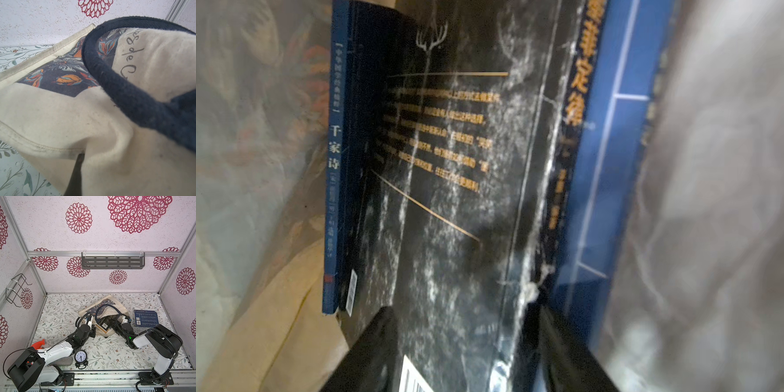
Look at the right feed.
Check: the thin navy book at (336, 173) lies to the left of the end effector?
Yes
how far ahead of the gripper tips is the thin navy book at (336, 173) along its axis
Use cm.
Around 8.5 centimetres forward.
